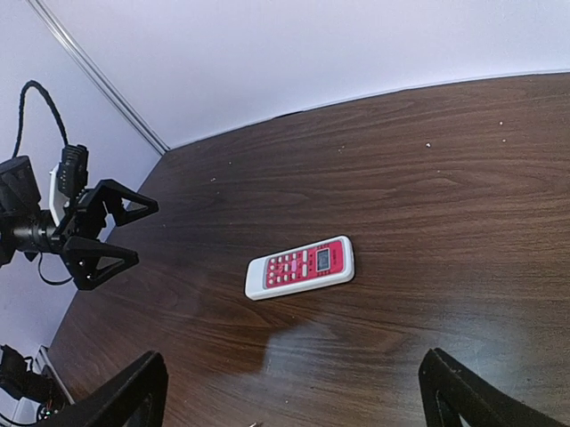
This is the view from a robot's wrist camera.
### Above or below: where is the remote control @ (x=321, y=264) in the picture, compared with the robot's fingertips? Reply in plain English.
The remote control @ (x=321, y=264) appears above the robot's fingertips in the picture.

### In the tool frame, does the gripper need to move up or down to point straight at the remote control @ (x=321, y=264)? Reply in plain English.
To aim directly at the remote control @ (x=321, y=264), the end effector must shift, in its own frame, down.

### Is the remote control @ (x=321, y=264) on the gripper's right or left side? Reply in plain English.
In the photo, the remote control @ (x=321, y=264) is found to the right of the gripper.

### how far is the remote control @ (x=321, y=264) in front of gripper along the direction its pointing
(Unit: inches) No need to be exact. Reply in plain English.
The remaining forward travel before the fingers are even with the remote control @ (x=321, y=264) is 8 in.

